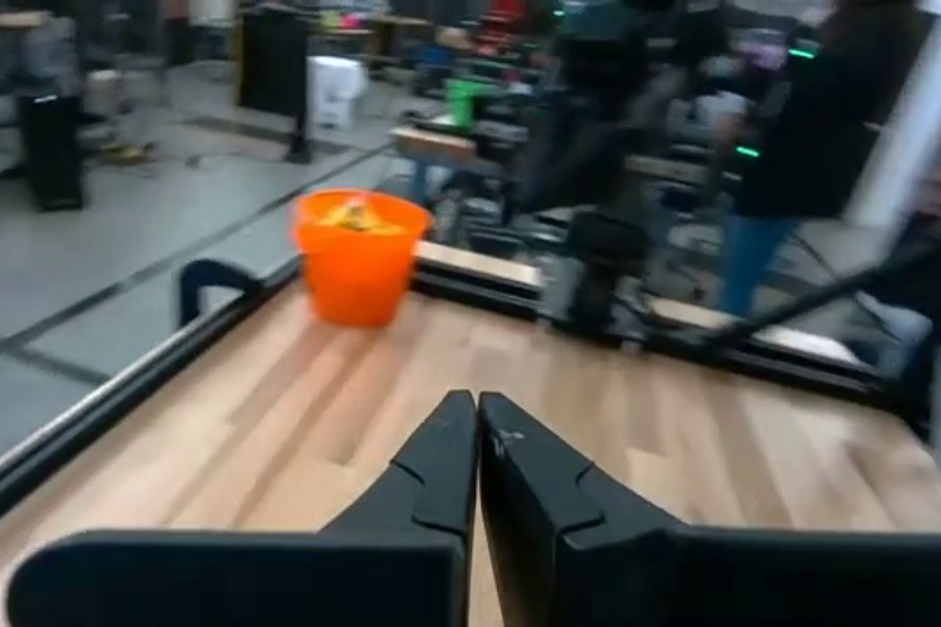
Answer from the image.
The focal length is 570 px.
[INFO] the orange bucket seen at [356, 261] est. width: 12.2 cm
[INFO] sensor-to-orange bucket seen at [356, 261] distance: 59.5 cm
